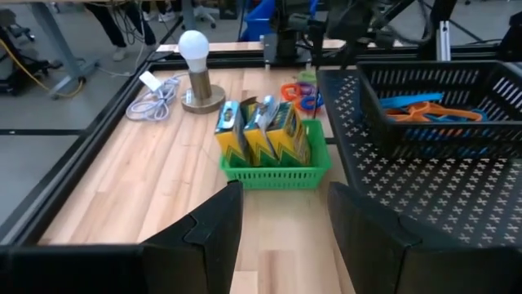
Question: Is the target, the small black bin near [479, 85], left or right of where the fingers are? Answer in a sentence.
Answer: With the gripper as reference, the small black bin near [479, 85] sits to the right.

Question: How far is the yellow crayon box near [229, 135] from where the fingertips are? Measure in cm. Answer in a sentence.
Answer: The yellow crayon box near [229, 135] is located 25.0 cm from the end effector's fingertips.

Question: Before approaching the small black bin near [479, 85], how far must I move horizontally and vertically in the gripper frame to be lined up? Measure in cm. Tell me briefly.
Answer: Go 23.1 cm right and 2.3 cm up.

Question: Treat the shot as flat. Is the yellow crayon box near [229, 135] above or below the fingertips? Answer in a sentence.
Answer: In the shot, the yellow crayon box near [229, 135] is above the fingertips.

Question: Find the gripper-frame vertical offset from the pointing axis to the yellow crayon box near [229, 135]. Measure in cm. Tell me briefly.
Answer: Shift 4.6 cm down.

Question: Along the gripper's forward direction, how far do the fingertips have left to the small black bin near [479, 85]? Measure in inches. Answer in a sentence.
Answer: Projected onto the approach axis, the distance from the fingertips to the small black bin near [479, 85] comes to 8.0 in.

